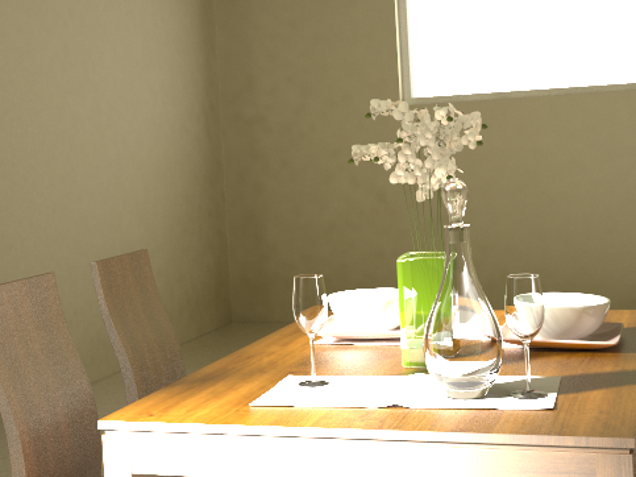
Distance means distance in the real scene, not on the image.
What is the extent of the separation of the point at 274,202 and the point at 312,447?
6.44m

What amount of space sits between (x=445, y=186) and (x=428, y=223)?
596 cm

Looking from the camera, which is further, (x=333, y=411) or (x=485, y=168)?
(x=485, y=168)

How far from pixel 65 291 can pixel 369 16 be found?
313 cm

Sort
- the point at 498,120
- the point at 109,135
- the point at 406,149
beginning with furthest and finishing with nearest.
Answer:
the point at 498,120
the point at 109,135
the point at 406,149

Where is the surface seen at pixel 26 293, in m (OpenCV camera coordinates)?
(-0.70, 0.13, 2.81)

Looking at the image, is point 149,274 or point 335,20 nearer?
point 149,274

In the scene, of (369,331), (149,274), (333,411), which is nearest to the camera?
(333,411)

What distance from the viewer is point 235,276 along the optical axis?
28.6 ft

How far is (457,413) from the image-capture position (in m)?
2.21

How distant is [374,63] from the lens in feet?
27.0

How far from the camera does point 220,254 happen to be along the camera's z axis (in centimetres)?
856

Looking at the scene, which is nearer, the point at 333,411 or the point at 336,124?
the point at 333,411

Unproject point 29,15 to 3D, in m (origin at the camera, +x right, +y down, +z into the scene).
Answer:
(-1.54, -1.19, 6.10)

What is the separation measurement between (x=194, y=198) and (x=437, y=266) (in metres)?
5.65

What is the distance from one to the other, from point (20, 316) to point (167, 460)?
2.30ft

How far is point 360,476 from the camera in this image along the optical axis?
2.14 m

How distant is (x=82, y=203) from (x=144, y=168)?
2.76 feet

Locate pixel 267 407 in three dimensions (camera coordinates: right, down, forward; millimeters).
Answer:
(-100, 333, 2328)

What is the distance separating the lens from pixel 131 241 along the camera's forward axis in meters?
7.19

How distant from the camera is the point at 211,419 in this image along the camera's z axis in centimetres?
225

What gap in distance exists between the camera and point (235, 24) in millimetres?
8522

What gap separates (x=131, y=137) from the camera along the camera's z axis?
7215 millimetres
